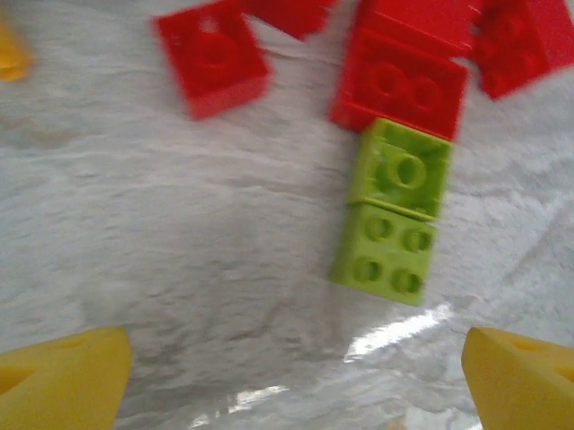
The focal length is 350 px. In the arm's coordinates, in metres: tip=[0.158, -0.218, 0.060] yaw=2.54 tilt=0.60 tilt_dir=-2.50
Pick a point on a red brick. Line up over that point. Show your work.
Red brick: pixel (401, 81)
Going straight down, the gripper lands at: (270, 318)
Error right in the image: about 0.046 m
Error up in the image: about 0.090 m
Image right, in the arm's axes = (cos(yaw), sin(yaw)) = (cos(2.54), sin(2.54)) = (-0.824, 0.566)
Image up, in the arm's axes = (-sin(yaw), cos(yaw)) = (-0.566, -0.824)
Move = error right * image right + error up * image up = 0.046 * (-0.824, 0.566) + 0.090 * (-0.566, -0.824) = (-0.089, -0.048) m
Goal = tip + move = (0.158, -0.218) + (-0.089, -0.048) = (0.069, -0.266) m
Distance to move = sqrt((-0.089)^2 + (-0.048)^2) = 0.101 m
Lined up already (within 0.02 m)? 0.101 >= 0.02, so no
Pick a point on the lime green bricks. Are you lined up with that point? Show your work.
Lime green bricks: pixel (395, 216)
Going straight down, the gripper lands at: (270, 318)
Error right in the image: about 0.044 m
Error up in the image: about 0.039 m
Image right, in the arm's axes = (cos(yaw), sin(yaw)) = (cos(2.54), sin(2.54)) = (-0.824, 0.566)
Image up, in the arm's axes = (-sin(yaw), cos(yaw)) = (-0.566, -0.824)
Move = error right * image right + error up * image up = 0.044 * (-0.824, 0.566) + 0.039 * (-0.566, -0.824) = (-0.058, -0.007) m
Goal = tip + move = (0.158, -0.218) + (-0.058, -0.007) = (0.100, -0.225) m
Distance to move = sqrt((-0.058)^2 + (-0.007)^2) = 0.058 m
Lined up (within 0.02 m)? 0.058 >= 0.02, so no
